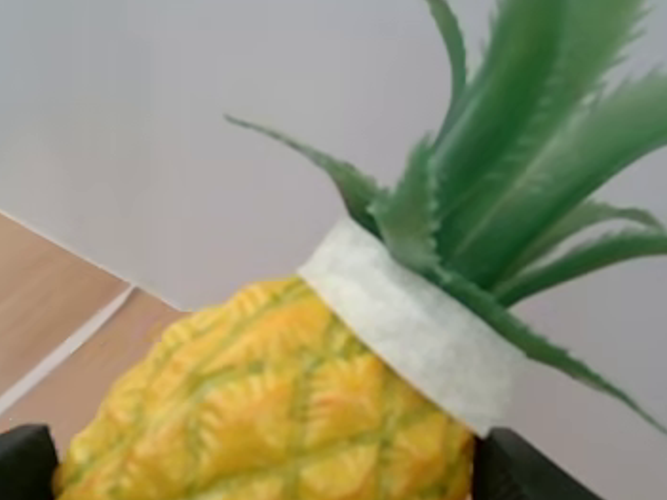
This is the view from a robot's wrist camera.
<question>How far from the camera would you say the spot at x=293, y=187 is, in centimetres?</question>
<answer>40.3 cm</answer>
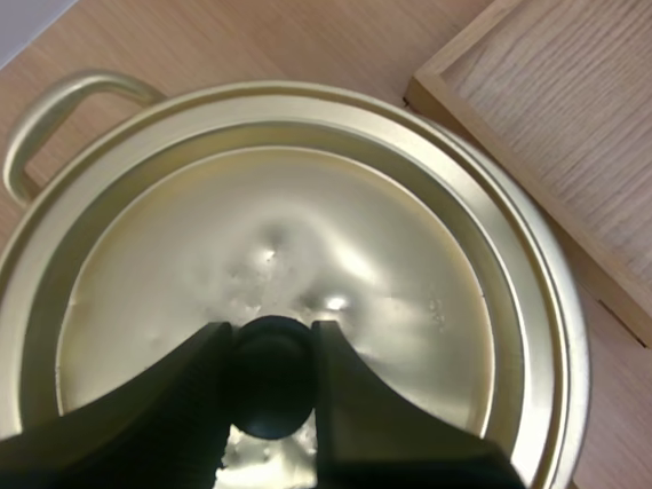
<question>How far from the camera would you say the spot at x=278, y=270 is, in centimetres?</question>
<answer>14.8 cm</answer>
